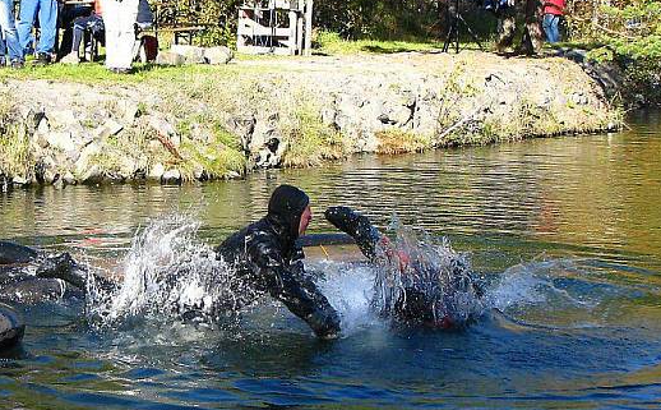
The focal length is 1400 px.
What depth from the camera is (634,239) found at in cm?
1507

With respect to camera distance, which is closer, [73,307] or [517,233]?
[73,307]

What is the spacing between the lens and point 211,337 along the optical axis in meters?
10.6

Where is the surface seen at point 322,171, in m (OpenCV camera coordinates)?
(-0.12, -0.49, 20.51)

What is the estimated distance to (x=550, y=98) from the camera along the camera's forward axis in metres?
28.4

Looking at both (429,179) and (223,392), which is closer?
(223,392)

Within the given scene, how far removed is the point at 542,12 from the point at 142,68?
13.5 metres

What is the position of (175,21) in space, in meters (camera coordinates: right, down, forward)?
(-3.19, -3.79, 28.75)

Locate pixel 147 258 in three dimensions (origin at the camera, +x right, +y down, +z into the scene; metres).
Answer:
(-1.47, 0.43, 11.22)

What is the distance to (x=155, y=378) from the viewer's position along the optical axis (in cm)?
938

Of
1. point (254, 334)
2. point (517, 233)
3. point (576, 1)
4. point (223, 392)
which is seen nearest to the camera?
point (223, 392)

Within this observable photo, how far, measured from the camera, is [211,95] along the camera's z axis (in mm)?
20455

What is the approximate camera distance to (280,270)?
10.4m

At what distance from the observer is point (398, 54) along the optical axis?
30267mm

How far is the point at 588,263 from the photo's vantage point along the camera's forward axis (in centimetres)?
1360

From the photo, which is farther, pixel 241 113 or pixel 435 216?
pixel 241 113

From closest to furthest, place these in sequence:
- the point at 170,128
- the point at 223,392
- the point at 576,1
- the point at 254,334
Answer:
1. the point at 223,392
2. the point at 254,334
3. the point at 170,128
4. the point at 576,1

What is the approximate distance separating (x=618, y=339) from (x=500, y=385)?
169 centimetres

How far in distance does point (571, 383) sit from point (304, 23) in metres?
20.0

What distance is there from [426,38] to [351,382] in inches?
1182

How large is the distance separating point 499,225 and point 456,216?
0.76 metres

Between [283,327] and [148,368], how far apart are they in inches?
61.9

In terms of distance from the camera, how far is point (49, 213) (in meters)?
15.9
